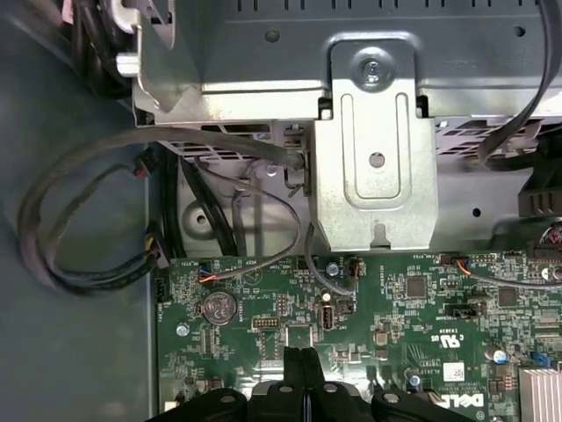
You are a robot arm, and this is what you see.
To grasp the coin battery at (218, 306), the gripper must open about 2.1 cm.
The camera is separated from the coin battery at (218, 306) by 21.1 cm.
